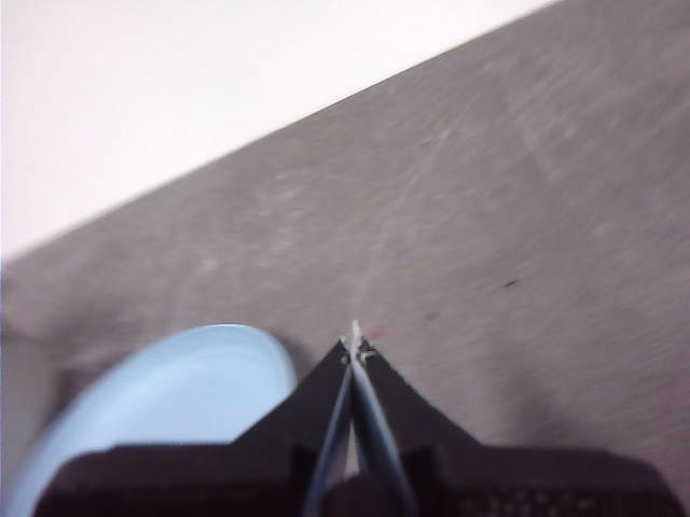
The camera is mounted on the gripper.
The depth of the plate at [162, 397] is 34 cm.
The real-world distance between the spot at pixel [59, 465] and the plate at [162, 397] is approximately 7 cm.
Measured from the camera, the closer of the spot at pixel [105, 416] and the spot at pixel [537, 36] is the spot at pixel [105, 416].
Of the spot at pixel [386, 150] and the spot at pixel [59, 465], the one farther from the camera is the spot at pixel [386, 150].
